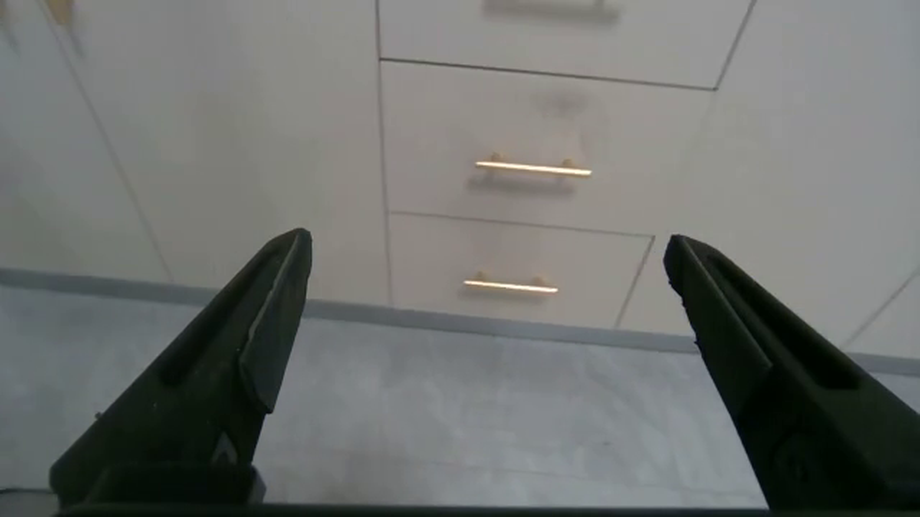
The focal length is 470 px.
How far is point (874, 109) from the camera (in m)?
0.534
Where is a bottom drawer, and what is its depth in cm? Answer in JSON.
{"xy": [512, 259], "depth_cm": 72.1}
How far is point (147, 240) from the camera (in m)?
0.767
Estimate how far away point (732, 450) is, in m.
0.779
